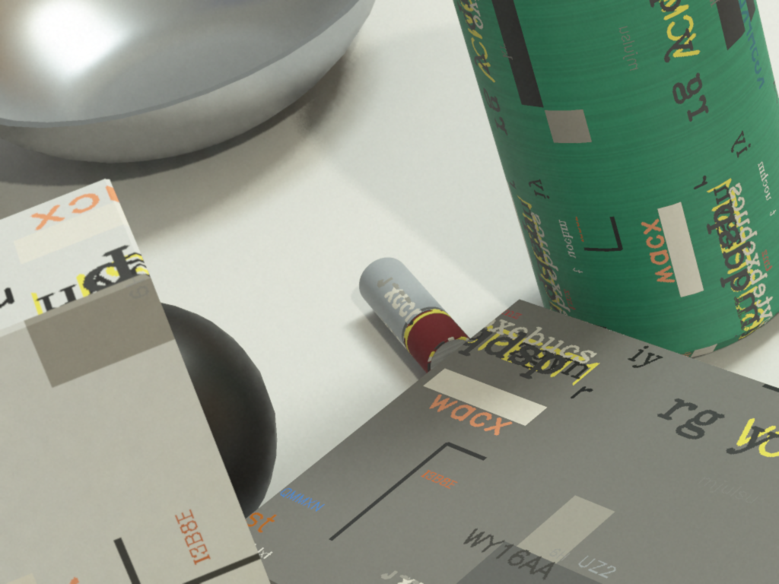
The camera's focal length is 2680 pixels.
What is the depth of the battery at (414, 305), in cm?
70.8
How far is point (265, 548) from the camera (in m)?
0.601
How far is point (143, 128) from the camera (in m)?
0.785
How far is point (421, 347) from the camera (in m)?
0.684
